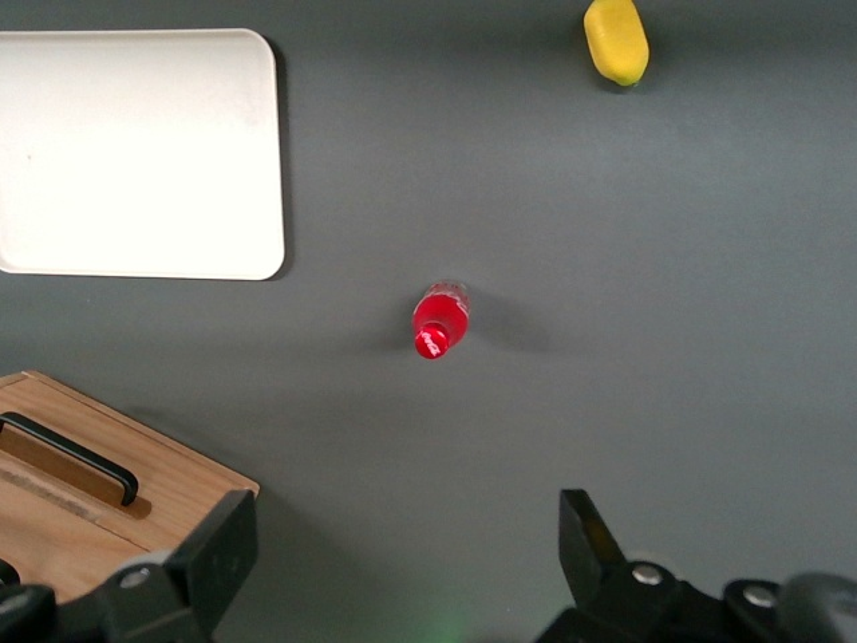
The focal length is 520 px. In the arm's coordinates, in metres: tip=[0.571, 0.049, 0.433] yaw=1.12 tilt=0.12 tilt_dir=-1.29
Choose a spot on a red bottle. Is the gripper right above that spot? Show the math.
Red bottle: at (442, 314)
Where the gripper would land: (457, 303)
Gap right in the image ≈ -0.012 m
Gap up in the image ≈ -0.003 m
Image right, in the arm's axes = (cos(yaw), sin(yaw)) = (cos(1.12), sin(1.12)) = (0.436, 0.900)
Image up, in the arm's axes = (-sin(yaw), cos(yaw)) = (-0.900, 0.436)
Move = gap right · image right + gap up · image up = -0.012 · (0.436, 0.900) + (-0.003) · (-0.900, 0.436) = (-0.003, -0.012) m
New position = tip + move = (0.571, 0.049) + (-0.003, -0.012) = (0.568, 0.037) m
Length of the move = √((-0.003)² + (-0.012)²) = 0.012 m
Lined up (within 0.02 m)? 0.012 < 0.02, so yes
